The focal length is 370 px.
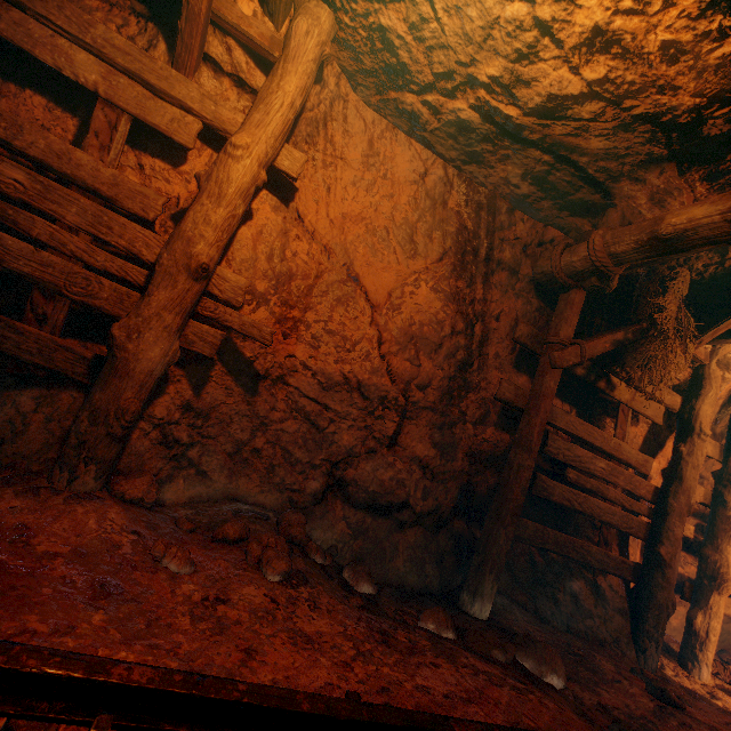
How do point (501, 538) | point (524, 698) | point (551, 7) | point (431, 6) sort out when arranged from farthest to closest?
point (501, 538), point (431, 6), point (551, 7), point (524, 698)

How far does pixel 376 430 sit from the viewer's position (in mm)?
3998

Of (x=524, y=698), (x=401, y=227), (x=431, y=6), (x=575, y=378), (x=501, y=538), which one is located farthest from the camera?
(x=575, y=378)

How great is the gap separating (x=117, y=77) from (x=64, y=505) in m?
3.15

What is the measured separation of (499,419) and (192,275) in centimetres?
364

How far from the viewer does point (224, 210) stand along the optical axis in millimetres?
2824

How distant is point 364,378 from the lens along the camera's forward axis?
12.6 ft

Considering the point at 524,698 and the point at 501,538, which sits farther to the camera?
the point at 501,538

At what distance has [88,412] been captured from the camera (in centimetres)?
250

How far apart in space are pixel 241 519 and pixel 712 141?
5009mm

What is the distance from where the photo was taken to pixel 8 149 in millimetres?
2605

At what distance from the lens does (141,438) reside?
2.86 meters

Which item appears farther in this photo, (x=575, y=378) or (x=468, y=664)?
(x=575, y=378)

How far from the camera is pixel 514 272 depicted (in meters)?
4.70

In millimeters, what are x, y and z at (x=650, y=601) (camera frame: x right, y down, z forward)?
(3466, 2869, 4445)

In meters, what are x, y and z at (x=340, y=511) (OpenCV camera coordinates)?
(-0.25, 1.50, 3.76)

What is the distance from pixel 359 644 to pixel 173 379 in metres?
2.37

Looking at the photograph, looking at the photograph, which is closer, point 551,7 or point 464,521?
point 551,7

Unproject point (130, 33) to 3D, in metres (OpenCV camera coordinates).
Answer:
(-1.95, -2.76, 3.04)

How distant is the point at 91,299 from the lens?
274 cm

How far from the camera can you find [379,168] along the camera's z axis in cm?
416

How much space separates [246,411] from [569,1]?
158 inches

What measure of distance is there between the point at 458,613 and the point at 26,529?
3466mm
